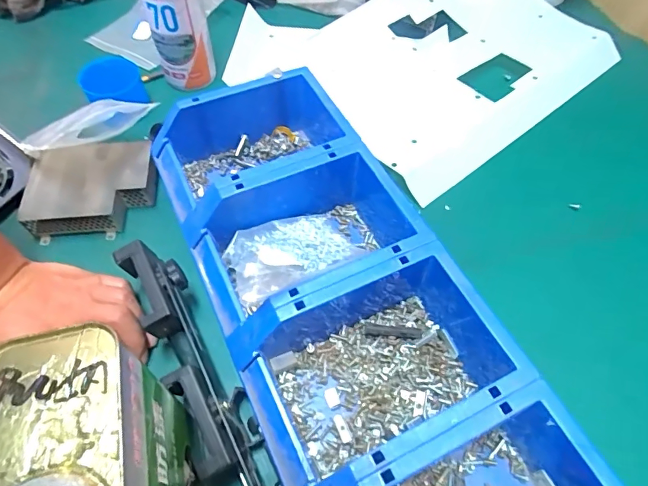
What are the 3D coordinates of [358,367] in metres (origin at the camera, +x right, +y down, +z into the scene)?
(0.028, 0.102, 0.367)

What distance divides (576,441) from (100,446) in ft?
0.881

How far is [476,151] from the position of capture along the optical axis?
0.506 metres

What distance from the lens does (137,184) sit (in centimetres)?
43.9

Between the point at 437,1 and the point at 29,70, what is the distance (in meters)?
0.571

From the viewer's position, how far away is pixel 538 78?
573 mm

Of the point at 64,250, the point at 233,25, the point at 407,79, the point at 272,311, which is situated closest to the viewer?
the point at 272,311

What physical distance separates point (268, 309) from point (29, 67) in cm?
54.3

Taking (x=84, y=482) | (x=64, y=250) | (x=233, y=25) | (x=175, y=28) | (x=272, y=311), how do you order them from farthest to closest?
(x=233, y=25)
(x=175, y=28)
(x=64, y=250)
(x=272, y=311)
(x=84, y=482)

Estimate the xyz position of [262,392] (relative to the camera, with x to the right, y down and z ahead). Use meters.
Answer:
(-0.045, 0.109, 0.328)

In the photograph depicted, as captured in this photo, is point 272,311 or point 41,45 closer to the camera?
point 272,311

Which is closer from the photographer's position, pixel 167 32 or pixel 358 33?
pixel 167 32

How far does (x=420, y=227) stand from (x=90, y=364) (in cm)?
25.2

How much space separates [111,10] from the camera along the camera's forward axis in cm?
66.7

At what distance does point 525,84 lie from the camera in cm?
56.9

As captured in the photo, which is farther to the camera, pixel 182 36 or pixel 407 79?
pixel 407 79

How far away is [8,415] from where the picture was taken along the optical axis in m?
0.188

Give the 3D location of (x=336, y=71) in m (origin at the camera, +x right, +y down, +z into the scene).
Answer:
(0.018, -0.246, 0.646)

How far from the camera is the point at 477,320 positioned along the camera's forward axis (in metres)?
0.386

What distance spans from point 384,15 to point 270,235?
0.394 meters

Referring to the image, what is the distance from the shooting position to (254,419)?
34.2cm

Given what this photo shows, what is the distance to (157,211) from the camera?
0.465 meters

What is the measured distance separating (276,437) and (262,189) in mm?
226
